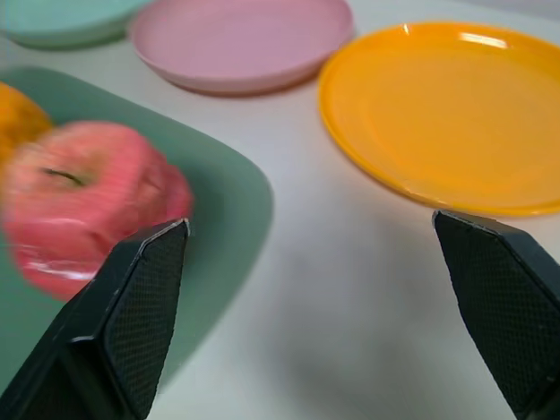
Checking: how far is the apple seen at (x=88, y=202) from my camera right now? 129 millimetres
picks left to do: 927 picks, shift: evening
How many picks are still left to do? 927 picks
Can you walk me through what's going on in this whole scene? A gripper is open above a pale tabletop, with a pinkish-red apple resting on a dark green surface to the left. Part of something orange-yellow shows behind the apple, and colorful plates or dishes are spread out toward the back.
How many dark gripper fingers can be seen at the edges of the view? There are two dark gripper fingers in view.
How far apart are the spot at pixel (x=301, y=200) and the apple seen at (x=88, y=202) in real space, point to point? 116 millimetres
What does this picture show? It shows a close-up view from a gripper over a light table with a shiny red apple on a green surface and some colorful dishes.
